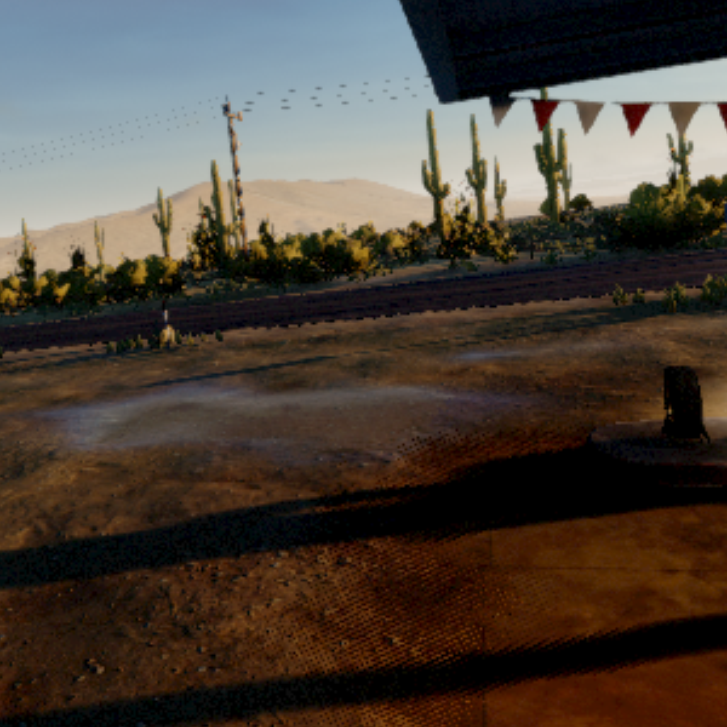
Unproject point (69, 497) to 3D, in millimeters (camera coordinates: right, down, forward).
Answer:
(-3310, 1486, 8353)

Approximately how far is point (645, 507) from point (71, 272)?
57089 mm

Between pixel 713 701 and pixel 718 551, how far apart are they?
1.89 meters

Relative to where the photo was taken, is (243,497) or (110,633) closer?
(110,633)

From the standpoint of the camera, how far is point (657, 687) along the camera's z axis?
4636 mm

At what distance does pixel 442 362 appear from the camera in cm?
1354

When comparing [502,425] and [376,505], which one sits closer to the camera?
[376,505]

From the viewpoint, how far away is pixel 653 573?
19.4 ft

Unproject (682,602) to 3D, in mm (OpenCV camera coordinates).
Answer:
(1925, 1466, 5510)

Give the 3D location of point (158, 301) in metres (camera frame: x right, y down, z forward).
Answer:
(-8.87, -2.67, 31.95)

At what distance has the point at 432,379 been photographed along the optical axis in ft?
41.0

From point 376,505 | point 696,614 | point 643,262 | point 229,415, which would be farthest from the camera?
point 643,262

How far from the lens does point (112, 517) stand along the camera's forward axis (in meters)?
7.60

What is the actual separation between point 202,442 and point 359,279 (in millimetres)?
20683

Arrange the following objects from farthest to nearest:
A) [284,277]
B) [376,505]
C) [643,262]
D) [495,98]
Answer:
[284,277] > [643,262] > [495,98] > [376,505]

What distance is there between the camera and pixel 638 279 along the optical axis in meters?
20.2

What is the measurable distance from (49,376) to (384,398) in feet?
28.2

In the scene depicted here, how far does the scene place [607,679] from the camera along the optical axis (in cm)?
474

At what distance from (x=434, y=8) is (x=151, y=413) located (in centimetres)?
848

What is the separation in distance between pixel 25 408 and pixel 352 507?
853cm

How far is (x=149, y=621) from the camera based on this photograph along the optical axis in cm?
551

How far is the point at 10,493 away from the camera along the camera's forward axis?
8619 mm

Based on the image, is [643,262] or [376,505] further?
[643,262]
